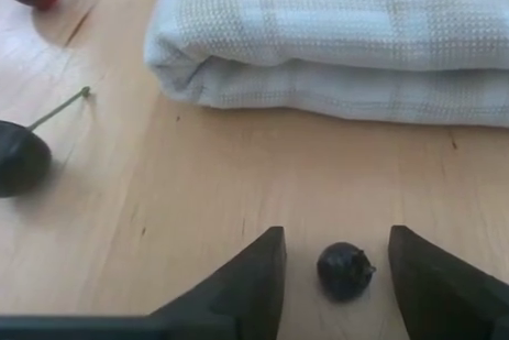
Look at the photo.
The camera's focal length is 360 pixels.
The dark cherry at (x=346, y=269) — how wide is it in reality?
1.7cm.

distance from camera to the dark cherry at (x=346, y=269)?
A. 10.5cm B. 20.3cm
A

